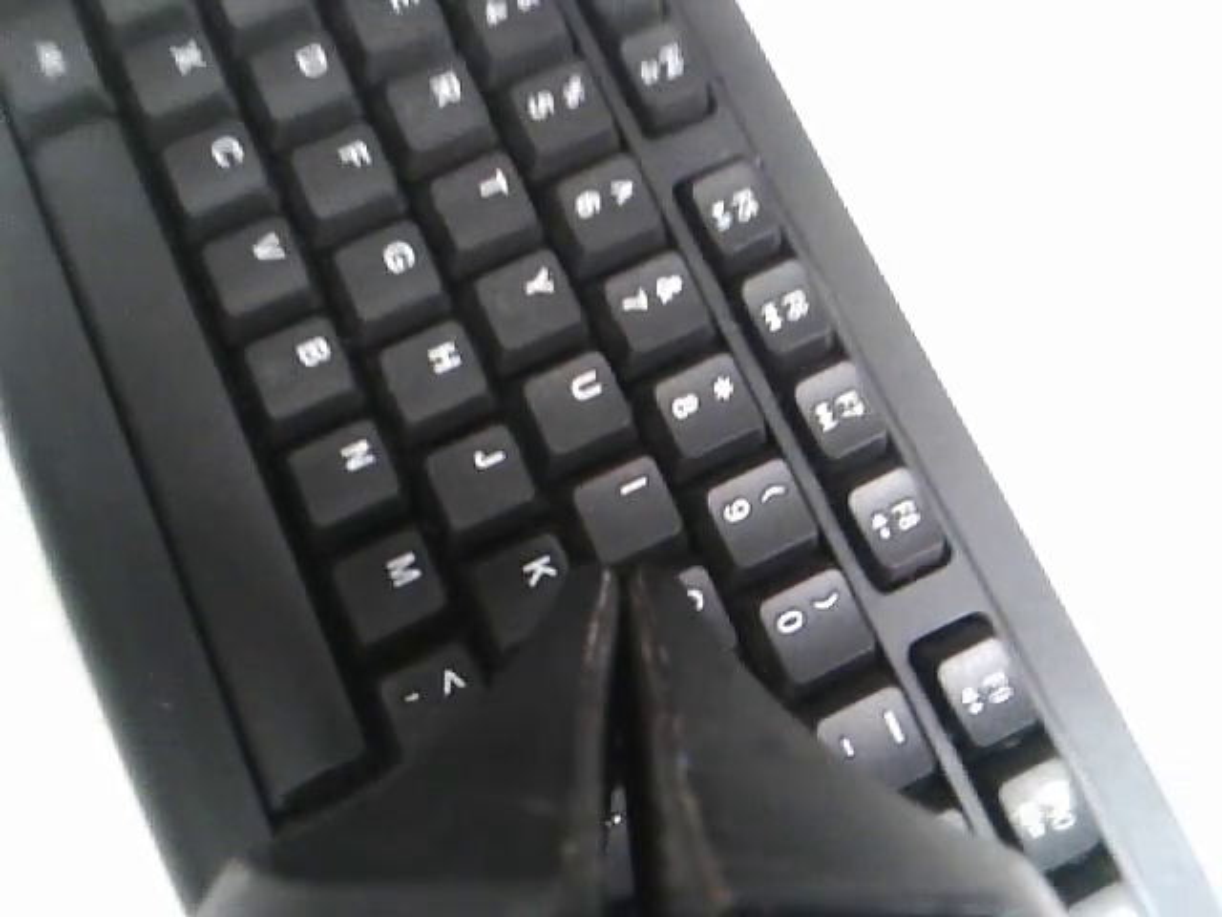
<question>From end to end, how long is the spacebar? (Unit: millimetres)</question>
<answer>113</answer>
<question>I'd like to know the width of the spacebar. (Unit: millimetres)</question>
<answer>16</answer>
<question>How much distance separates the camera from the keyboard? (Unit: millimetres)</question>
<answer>153</answer>
